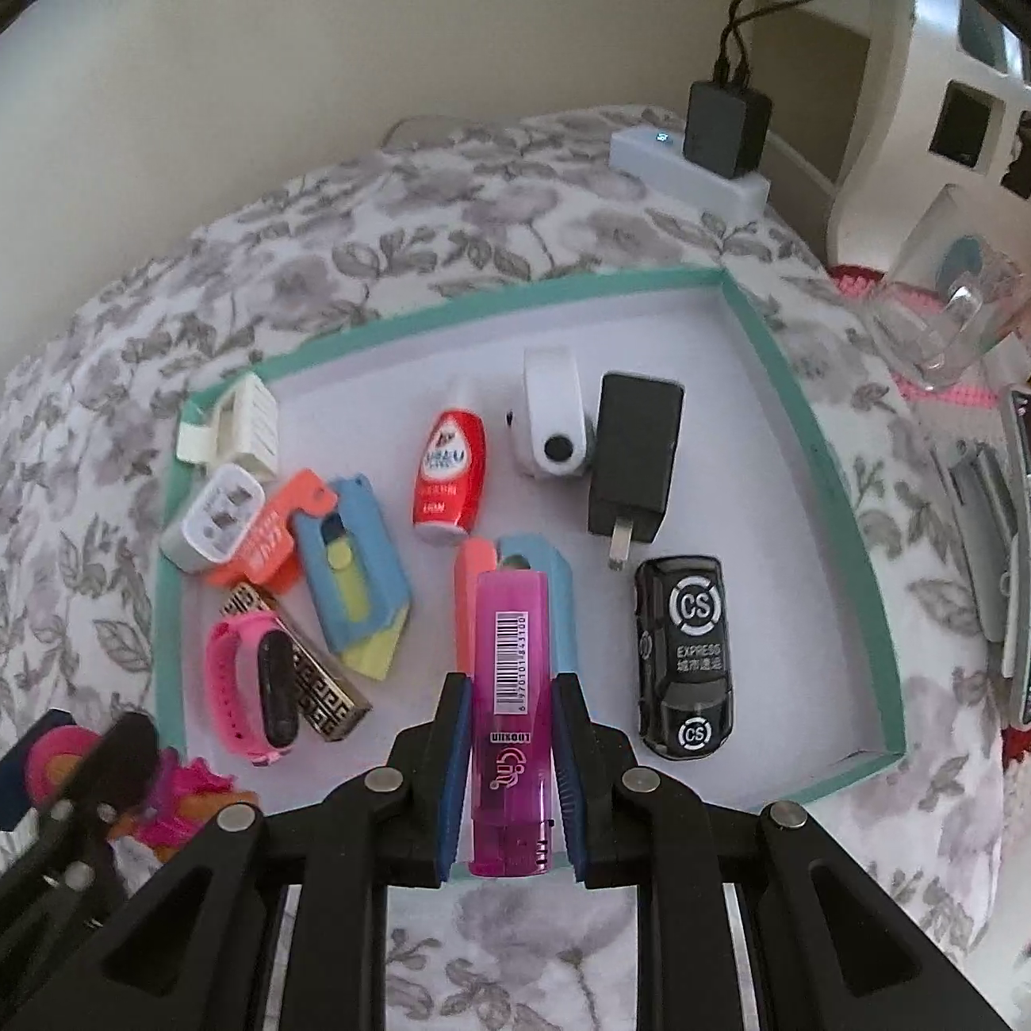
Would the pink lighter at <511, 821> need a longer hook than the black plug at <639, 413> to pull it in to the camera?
No.
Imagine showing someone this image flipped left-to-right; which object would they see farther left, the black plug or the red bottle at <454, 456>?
The black plug.
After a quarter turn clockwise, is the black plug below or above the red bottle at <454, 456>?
Below.
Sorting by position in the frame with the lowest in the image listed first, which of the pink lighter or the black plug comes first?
The pink lighter.
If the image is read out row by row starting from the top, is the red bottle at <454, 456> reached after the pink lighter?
No.
